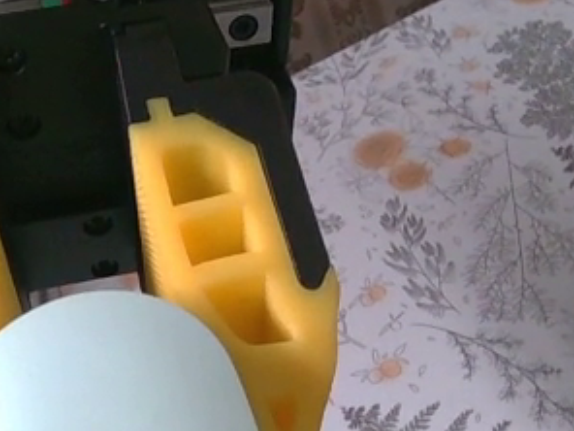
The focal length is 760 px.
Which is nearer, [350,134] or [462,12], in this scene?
[350,134]

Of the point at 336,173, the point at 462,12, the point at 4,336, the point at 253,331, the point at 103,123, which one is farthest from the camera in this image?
the point at 462,12

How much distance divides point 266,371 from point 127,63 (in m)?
0.06

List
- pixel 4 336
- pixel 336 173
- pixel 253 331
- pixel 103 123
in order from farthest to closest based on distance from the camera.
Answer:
pixel 336 173
pixel 103 123
pixel 253 331
pixel 4 336

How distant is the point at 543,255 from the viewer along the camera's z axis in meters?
0.48

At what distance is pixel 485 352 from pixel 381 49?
0.33 m

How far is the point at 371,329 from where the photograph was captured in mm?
474

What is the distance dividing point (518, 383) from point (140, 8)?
34.6 centimetres

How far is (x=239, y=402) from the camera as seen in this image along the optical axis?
0.09m

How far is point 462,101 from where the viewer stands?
0.60m

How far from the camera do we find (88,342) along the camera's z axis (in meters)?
0.10

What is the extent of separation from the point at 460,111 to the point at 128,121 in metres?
0.50

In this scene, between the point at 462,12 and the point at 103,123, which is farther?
the point at 462,12

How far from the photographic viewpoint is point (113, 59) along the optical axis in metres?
0.14

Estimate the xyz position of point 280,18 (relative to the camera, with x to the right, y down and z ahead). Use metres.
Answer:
(-0.002, -0.039, 0.155)

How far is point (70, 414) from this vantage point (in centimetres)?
8.8

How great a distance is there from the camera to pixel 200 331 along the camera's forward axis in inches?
3.96

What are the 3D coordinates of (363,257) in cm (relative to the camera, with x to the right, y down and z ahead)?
(5.0, 2.8, 51.8)

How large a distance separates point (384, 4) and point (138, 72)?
68.2 centimetres

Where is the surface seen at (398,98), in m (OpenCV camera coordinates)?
(0.087, -0.093, 0.624)

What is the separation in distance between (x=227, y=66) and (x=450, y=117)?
0.48 meters

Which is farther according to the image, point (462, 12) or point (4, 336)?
point (462, 12)

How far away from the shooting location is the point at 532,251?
1.576 ft
